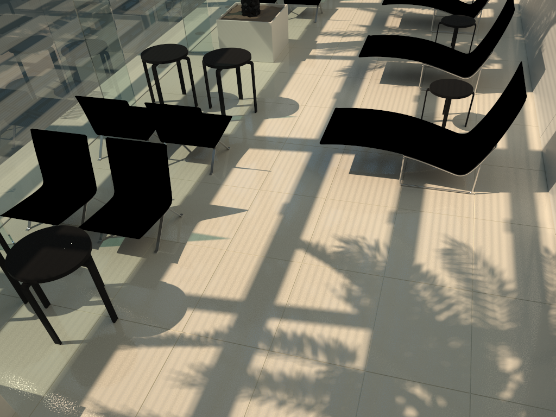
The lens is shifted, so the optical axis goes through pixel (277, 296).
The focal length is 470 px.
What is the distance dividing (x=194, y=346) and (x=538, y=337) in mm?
2948

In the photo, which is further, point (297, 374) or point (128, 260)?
point (128, 260)

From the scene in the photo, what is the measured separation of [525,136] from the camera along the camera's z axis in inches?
248

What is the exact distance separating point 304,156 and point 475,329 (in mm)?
3252

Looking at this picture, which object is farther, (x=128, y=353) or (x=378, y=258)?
(x=378, y=258)

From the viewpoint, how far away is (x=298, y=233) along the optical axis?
5.11m

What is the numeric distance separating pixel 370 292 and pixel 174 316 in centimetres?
185

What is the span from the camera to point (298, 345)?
13.4 feet

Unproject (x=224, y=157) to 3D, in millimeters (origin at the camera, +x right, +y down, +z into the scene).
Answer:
(-707, -1842, 6255)

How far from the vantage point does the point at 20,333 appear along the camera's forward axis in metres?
4.31

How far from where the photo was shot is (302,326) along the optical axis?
4228mm

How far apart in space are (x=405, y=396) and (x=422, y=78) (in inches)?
236

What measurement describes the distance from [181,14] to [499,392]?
8.18 meters

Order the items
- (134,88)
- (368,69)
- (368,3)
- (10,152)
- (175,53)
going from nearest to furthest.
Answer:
(10,152) → (175,53) → (134,88) → (368,69) → (368,3)

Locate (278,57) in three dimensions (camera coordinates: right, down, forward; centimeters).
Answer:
(1, -429, 851)

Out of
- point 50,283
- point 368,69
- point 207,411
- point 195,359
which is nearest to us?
point 207,411

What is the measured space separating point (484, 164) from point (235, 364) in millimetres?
4123

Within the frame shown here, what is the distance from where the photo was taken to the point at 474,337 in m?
4.06

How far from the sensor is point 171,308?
14.6 ft

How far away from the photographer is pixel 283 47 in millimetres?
8759

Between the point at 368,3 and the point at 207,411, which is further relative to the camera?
the point at 368,3

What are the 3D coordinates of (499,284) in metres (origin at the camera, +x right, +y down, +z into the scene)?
(2.09, -0.11, 4.47)

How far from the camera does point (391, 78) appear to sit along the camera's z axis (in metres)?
7.71
